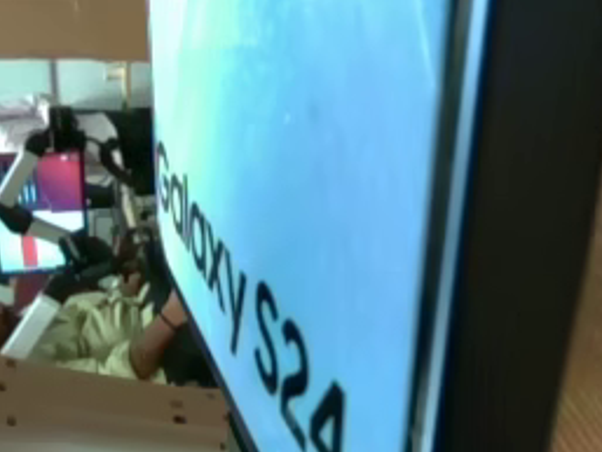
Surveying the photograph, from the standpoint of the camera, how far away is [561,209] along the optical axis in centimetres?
3.5

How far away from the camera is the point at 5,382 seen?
347 millimetres

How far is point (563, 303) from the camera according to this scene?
0.119ft

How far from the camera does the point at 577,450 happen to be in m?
0.42

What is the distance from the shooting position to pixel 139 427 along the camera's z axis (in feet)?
1.22

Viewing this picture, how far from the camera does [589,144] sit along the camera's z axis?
35 millimetres

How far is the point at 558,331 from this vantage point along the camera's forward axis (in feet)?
0.12

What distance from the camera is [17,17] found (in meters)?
0.80
